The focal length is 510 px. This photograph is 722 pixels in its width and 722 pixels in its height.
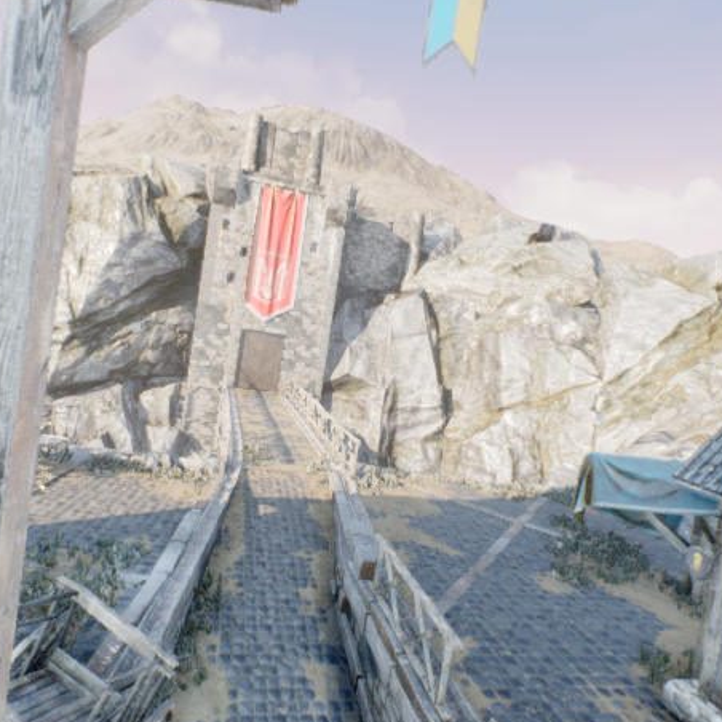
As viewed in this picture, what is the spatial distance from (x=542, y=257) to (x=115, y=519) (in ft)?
114

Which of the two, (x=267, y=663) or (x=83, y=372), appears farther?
(x=83, y=372)

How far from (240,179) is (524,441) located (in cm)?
2390

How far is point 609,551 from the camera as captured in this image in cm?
1406

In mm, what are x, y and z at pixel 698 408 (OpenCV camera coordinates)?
(15935, 2197, 25264)

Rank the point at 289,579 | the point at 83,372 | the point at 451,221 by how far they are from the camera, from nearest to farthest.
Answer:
the point at 289,579 → the point at 83,372 → the point at 451,221

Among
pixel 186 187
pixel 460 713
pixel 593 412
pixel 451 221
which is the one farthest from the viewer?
pixel 451 221

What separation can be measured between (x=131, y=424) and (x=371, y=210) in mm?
22676

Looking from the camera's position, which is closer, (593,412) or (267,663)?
(267,663)

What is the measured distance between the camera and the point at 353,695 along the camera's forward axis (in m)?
9.21

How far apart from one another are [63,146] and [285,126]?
39.8 metres

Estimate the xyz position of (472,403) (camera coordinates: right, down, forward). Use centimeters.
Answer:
(707, 269, 3351)

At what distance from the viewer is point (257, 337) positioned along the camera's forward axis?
34.3m

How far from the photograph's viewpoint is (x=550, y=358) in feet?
102

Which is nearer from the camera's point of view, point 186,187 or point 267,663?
point 267,663

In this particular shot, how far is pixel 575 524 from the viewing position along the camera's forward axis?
15909mm

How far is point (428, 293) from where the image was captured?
38.5 metres

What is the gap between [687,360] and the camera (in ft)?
92.7

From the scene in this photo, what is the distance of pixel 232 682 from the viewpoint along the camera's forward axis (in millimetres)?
8889

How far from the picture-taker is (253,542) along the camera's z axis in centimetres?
1287

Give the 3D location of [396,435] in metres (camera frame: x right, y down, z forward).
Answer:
(2.31, 4.90, 34.28)

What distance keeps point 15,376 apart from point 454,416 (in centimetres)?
3288

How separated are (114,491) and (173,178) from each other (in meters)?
28.6
